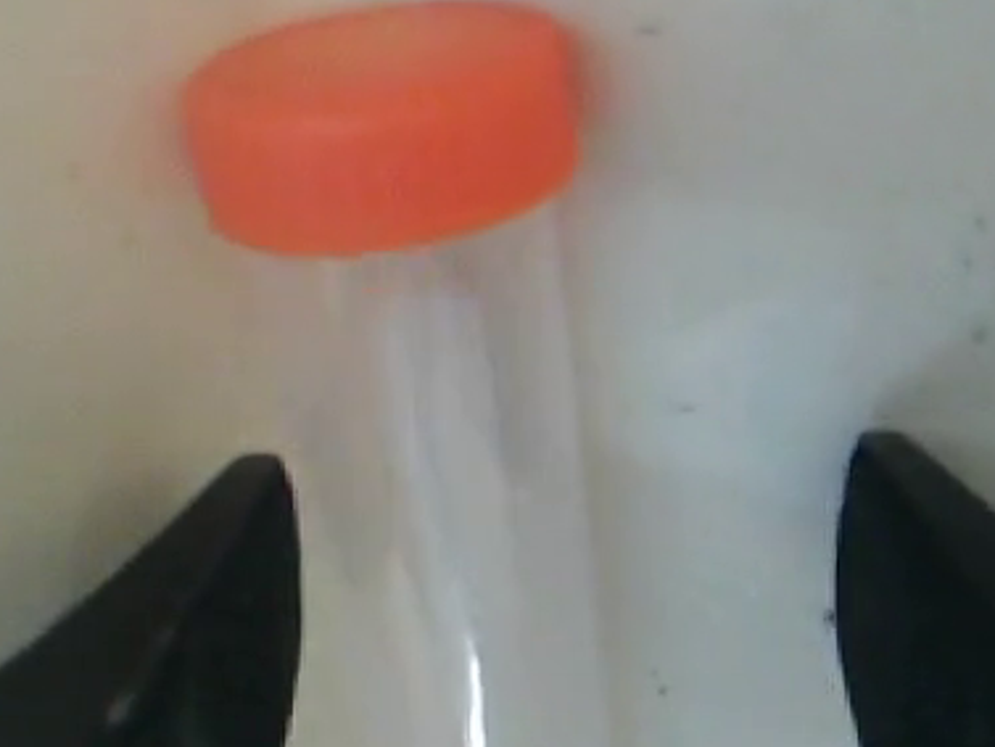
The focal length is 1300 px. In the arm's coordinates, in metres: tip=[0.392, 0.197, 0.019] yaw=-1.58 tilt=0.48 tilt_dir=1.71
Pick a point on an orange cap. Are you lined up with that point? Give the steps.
Orange cap: pixel (376, 130)
Going straight down, the gripper lands at: (609, 481)
Gap right in the image ≈ -0.011 m
Gap up in the image ≈ 0.042 m
Image right, in the arm's axes = (cos(yaw), sin(yaw)) = (cos(-1.58), sin(-1.58)) = (-0.009, -1.000)
Image up, in the arm's axes = (-sin(yaw), cos(yaw)) = (1.000, -0.009)
Move = gap right × image right + gap up × image up = -0.011 × (-0.009, -1.000) + 0.042 × (1.000, -0.009) = (0.042, 0.011) m
Goal = tip + move = (0.392, 0.197) + (0.042, 0.011) = (0.434, 0.208) m
Distance to move = √(0.042² + 0.011²) = 0.043 m
Lined up (within 0.02 m)? 0.043 ≥ 0.02, so no
